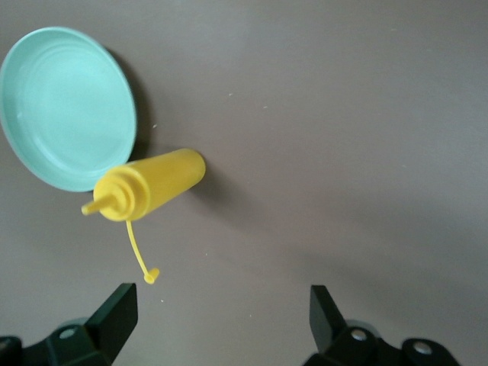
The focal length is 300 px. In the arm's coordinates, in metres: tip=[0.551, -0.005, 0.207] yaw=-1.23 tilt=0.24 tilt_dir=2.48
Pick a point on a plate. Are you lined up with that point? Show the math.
Plate: at (69, 117)
Spot straight below the gripper: (268, 193)
Gap right in the picture ≈ -0.268 m
Gap up in the picture ≈ 0.092 m
Picture right, in the arm's axes = (cos(yaw), sin(yaw)) = (cos(-1.23), sin(-1.23)) = (0.334, -0.942)
Picture up, in the arm's axes = (-sin(yaw), cos(yaw)) = (0.942, 0.334)
Move = gap right × picture right + gap up × picture up = -0.268 × (0.334, -0.942) + 0.092 × (0.942, 0.334) = (-0.003, 0.283) m
New position = tip + move = (0.551, -0.005) + (-0.003, 0.283) = (0.548, 0.278) m
Length of the move = √((-0.003)² + 0.283²) = 0.283 m
Lined up (within 0.02 m)? 0.283 ≥ 0.02, so no
